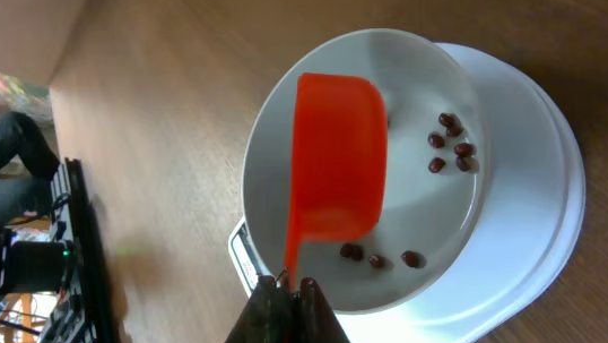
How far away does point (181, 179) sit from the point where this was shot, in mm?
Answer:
391 millimeters
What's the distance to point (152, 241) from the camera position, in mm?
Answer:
406 millimeters
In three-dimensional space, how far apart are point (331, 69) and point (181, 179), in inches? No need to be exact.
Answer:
10 inches
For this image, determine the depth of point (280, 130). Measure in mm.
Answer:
200 millimeters
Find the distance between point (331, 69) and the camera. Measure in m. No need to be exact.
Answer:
0.18 meters
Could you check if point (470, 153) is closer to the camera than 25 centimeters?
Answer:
yep
